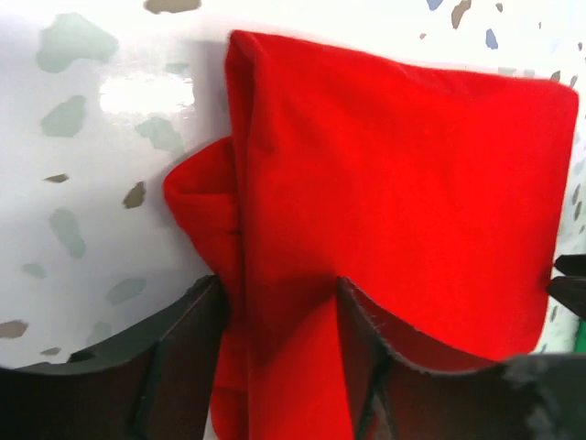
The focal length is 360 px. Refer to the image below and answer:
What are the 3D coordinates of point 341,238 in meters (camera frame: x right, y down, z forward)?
(0.017, 0.006, 0.146)

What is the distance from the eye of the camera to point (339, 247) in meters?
0.15

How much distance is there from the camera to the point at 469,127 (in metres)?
0.18

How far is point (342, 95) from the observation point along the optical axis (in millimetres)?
131

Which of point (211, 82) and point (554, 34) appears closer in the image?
point (211, 82)

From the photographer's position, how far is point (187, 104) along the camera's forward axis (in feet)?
0.41

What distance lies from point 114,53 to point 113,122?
21mm

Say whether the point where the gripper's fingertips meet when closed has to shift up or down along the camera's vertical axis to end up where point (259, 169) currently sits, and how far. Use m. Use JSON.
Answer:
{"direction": "up", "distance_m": 0.042}

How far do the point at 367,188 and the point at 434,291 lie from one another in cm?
8.5

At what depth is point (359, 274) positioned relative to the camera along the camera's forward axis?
0.520 ft

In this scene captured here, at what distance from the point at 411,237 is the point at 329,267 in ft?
0.19

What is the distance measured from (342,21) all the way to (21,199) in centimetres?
13.7

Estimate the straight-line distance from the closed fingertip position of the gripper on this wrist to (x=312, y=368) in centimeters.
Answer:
3.9

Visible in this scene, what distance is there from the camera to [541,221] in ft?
0.83

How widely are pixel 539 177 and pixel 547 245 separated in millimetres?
59

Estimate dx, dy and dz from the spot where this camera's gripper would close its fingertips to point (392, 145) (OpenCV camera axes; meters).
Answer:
(0.049, -0.058, 0.007)

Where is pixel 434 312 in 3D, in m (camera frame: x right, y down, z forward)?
(0.078, 0.051, 0.203)

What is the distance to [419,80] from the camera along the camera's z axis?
0.15 metres

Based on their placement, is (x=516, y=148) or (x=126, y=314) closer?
(x=126, y=314)

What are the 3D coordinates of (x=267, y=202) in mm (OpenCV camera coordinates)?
(-11, -7, 123)

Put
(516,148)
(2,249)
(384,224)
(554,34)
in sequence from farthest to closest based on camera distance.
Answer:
1. (554,34)
2. (516,148)
3. (384,224)
4. (2,249)

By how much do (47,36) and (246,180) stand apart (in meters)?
0.07

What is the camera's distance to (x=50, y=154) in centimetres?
10.8

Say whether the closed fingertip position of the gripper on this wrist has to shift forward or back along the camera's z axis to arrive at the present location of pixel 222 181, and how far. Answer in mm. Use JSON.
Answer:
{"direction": "back", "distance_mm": 18}

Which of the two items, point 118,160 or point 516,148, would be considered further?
point 516,148

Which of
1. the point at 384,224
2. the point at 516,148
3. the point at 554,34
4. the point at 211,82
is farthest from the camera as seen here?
the point at 554,34

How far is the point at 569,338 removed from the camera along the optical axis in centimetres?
44.6
